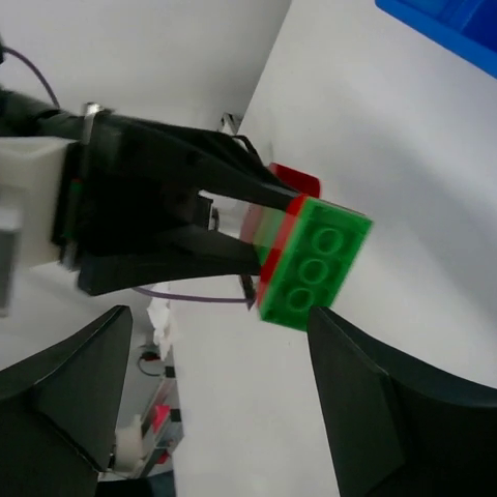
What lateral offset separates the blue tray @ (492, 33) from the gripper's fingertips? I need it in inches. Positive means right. 7.8
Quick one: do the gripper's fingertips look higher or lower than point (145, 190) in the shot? lower
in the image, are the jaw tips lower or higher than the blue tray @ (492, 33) lower
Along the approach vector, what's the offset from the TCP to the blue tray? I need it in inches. 9.0
